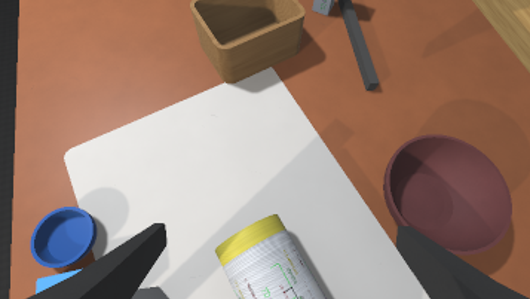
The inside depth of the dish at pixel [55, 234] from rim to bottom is 1.2 centimeters.
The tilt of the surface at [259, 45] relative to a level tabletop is 89°.
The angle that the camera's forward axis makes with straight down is 24°.
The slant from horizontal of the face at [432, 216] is 1°.
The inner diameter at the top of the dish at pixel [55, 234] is 4.8 centimeters.
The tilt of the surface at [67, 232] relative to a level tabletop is 0°.
